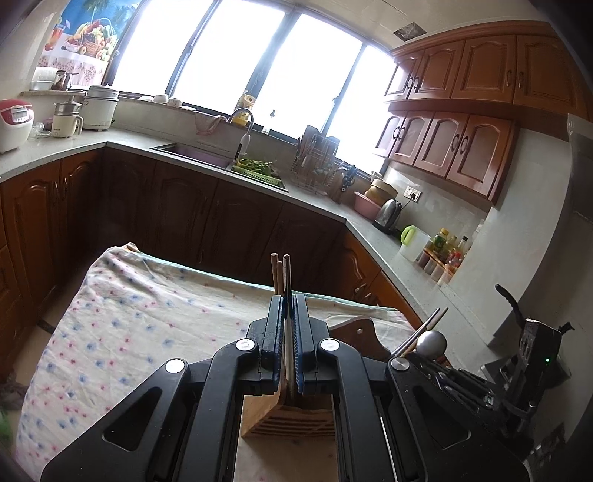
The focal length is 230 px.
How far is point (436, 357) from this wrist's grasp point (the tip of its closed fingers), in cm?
17.8

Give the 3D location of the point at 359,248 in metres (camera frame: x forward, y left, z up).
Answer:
(1.053, -0.355, -0.024)

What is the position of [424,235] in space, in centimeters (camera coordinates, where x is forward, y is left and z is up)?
(101.6, -71.5, 3.8)

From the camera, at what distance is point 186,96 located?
1.444 m

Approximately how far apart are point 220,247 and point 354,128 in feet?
4.823

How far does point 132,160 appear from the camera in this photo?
37.10 inches

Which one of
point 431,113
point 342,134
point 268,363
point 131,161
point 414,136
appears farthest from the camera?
point 342,134

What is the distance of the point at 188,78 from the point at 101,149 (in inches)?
39.67

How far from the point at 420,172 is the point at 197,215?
4.633 feet

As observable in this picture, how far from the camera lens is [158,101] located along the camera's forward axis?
1288mm

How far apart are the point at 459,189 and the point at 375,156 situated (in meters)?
1.047

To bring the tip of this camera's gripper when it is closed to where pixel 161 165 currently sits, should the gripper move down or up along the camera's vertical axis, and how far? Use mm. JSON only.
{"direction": "up", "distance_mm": 426}

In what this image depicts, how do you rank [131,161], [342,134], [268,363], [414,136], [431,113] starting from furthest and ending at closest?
1. [342,134]
2. [414,136]
3. [431,113]
4. [131,161]
5. [268,363]

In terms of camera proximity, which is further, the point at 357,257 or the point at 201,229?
the point at 201,229

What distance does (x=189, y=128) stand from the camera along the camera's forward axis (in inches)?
54.53

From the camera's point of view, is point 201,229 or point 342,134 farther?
point 342,134

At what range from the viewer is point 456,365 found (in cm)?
40.8

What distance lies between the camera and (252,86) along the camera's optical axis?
1462mm

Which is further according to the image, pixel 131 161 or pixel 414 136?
pixel 414 136

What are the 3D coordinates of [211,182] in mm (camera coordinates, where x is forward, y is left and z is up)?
(1074, 366, 303)

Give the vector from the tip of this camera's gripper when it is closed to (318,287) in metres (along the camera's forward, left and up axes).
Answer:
(1.192, -0.196, -0.227)

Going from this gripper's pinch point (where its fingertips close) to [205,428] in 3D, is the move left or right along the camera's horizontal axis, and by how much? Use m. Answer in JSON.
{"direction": "left", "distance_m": 0.021}

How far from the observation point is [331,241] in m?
1.300

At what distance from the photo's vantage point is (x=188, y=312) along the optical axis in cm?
34.6

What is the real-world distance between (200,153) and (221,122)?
0.274m

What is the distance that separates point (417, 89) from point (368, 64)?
2.364ft

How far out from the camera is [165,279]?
0.389 m
